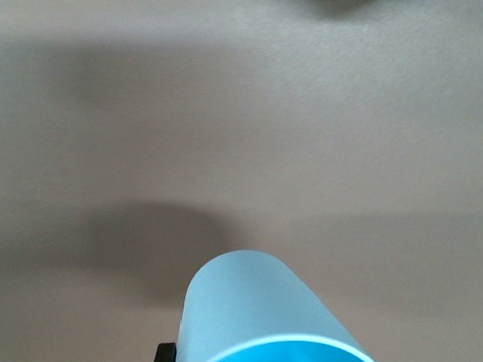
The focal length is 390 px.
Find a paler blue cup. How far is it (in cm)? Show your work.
Location: (258, 335)
Edge pixels: (177, 355), (365, 353)
Apparent size = √((365 - 177)² + (355 - 353)²) = 188 px
Actual size ≈ 6.2 cm
Distance from the camera = focal length · actual size / apparent size = 390 · 6.2 / 188 = 12.9 cm
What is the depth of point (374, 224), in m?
0.26
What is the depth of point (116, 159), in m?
0.25
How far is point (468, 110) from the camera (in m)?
0.23
